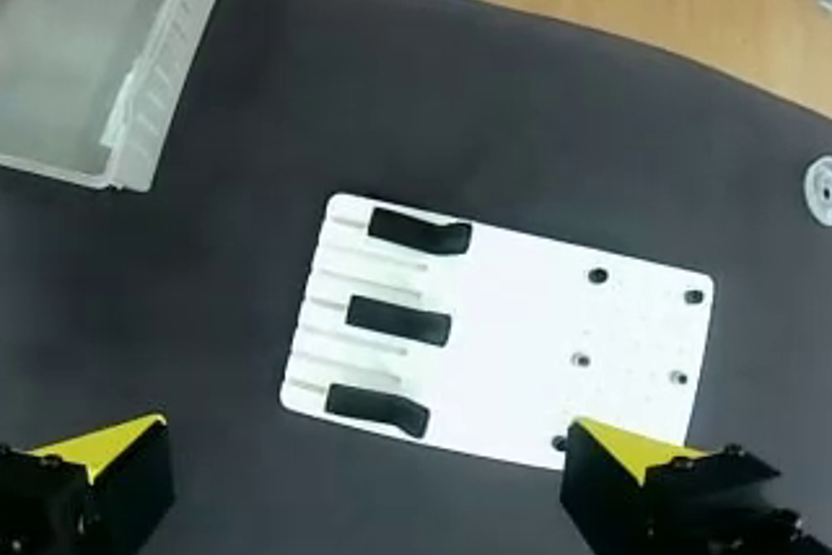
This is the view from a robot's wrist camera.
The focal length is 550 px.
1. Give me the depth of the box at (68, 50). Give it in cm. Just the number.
45.4
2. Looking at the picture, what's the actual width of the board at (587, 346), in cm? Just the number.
15.9
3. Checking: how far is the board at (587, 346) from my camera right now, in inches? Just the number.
14.3
